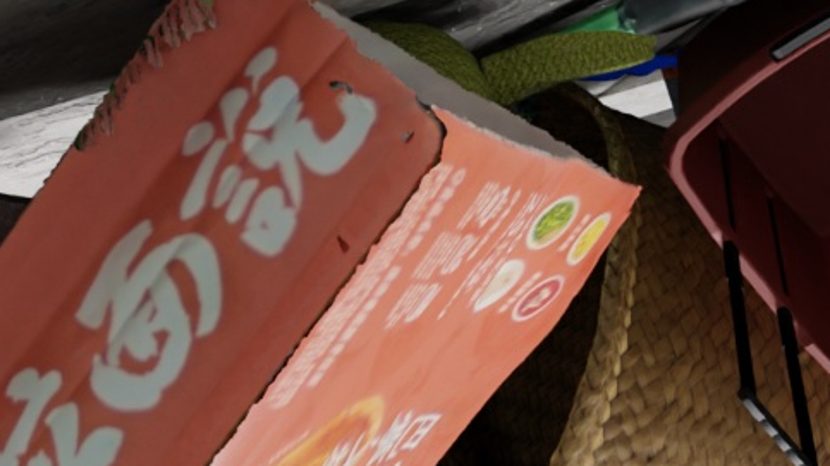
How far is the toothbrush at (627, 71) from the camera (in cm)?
77.8
